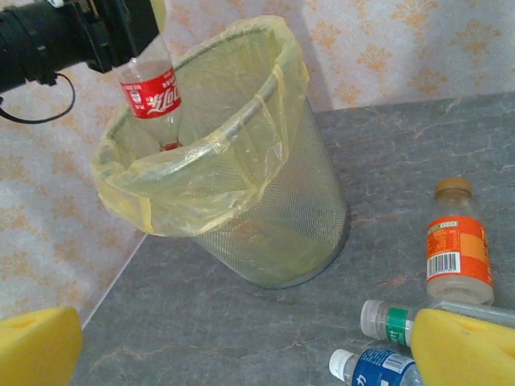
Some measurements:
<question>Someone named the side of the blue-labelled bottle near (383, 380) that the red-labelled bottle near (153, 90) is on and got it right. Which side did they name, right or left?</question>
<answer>Left</answer>
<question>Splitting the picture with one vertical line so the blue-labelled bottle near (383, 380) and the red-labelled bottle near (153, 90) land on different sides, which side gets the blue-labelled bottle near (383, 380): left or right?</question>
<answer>Right</answer>
